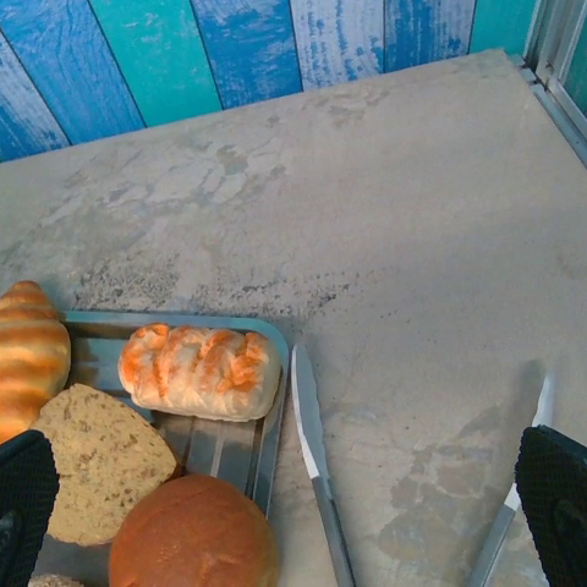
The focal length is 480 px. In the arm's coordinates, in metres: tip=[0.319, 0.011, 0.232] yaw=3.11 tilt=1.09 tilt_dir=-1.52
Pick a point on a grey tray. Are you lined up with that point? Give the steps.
Grey tray: at (232, 451)
Going straight down, the gripper lands at: (348, 560)
Gap right in the image ≈ -0.074 m
Gap up in the image ≈ 0.067 m
Image right, in the arm's axes = (cos(yaw), sin(yaw)) = (cos(3.11), sin(3.11)) = (-1.000, 0.032)
Image up, in the arm's axes = (-sin(yaw), cos(yaw)) = (-0.032, -1.000)
Move = gap right · image right + gap up · image up = -0.074 · (-1.000, 0.032) + 0.067 · (-0.032, -1.000) = (0.072, -0.069) m
Goal = tip + move = (0.319, 0.011) + (0.072, -0.069) = (0.391, -0.058) m
Distance to move = √(0.072² + (-0.069)²) = 0.100 m
Lined up (within 0.02 m)? 0.100 ≥ 0.02, so no
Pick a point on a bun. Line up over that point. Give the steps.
Bun: at (210, 373)
Going straight down, the gripper lands at: (348, 560)
Gap right in the image ≈ -0.076 m
Gap up in the image ≈ 0.101 m
Image right, in the arm's axes = (cos(yaw), sin(yaw)) = (cos(3.11), sin(3.11)) = (-1.000, 0.032)
Image up, in the arm's axes = (-sin(yaw), cos(yaw)) = (-0.032, -1.000)
Move = gap right · image right + gap up · image up = -0.076 · (-1.000, 0.032) + 0.101 · (-0.032, -1.000) = (0.073, -0.103) m
Goal = tip + move = (0.319, 0.011) + (0.073, -0.103) = (0.392, -0.092) m
Distance to move = √(0.073² + (-0.103)²) = 0.126 m
Lined up already (within 0.02 m)? 0.126 ≥ 0.02, so no
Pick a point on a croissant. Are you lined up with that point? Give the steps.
Croissant: at (15, 361)
Going straight down, the gripper lands at: (348, 560)
Gap right in the image ≈ -0.229 m
Gap up in the image ≈ 0.126 m
Image right, in the arm's axes = (cos(yaw), sin(yaw)) = (cos(3.11), sin(3.11)) = (-1.000, 0.032)
Image up, in the arm's axes = (-sin(yaw), cos(yaw)) = (-0.032, -1.000)
Move = gap right · image right + gap up · image up = -0.229 · (-1.000, 0.032) + 0.126 · (-0.032, -1.000) = (0.225, -0.133) m
Goal = tip + move = (0.319, 0.011) + (0.225, -0.133) = (0.544, -0.122) m
Distance to move = √(0.225² + (-0.133)²) = 0.261 m
Lined up (within 0.02 m)? 0.261 ≥ 0.02, so no
